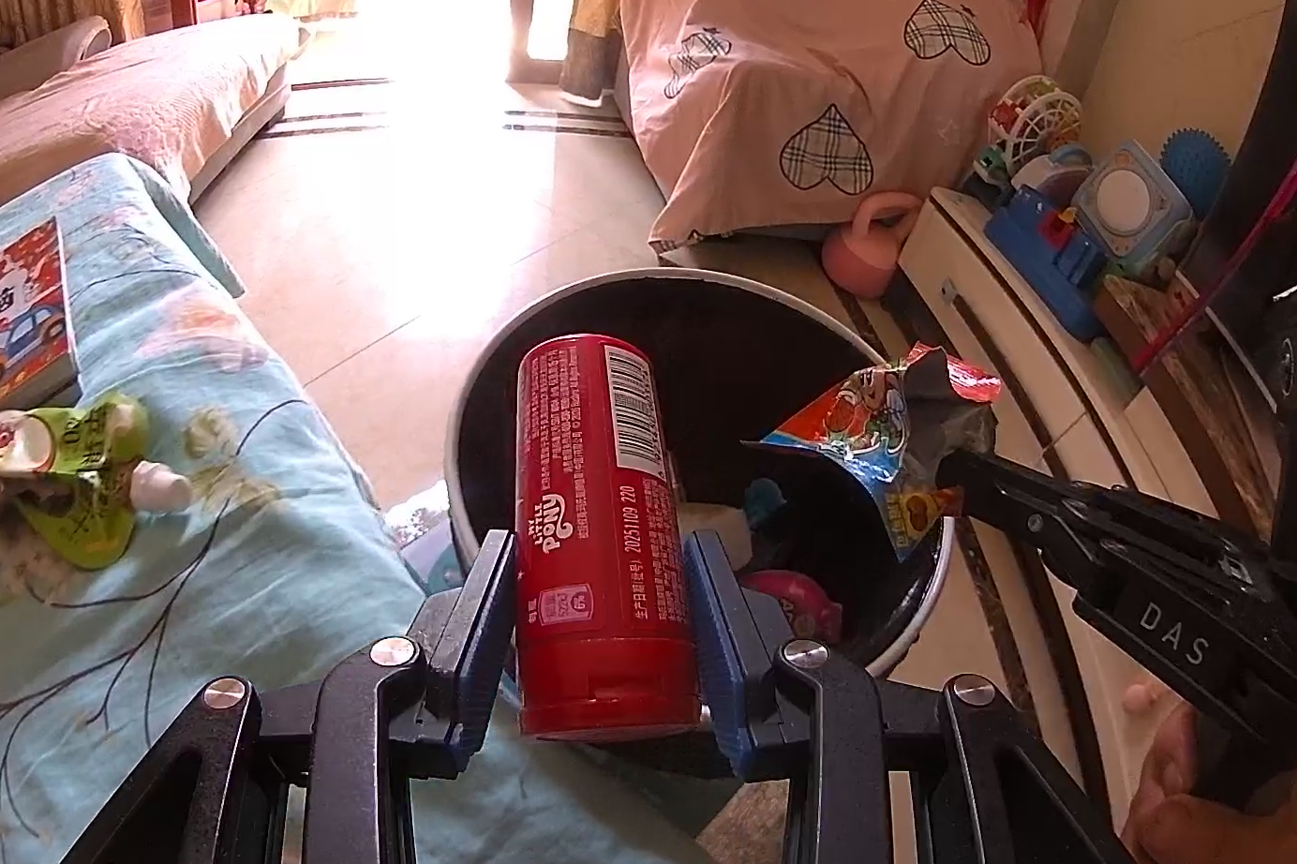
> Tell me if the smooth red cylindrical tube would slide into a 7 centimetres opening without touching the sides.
yes
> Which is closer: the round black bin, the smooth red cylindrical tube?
the smooth red cylindrical tube
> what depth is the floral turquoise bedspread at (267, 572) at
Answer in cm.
~17.1 centimetres
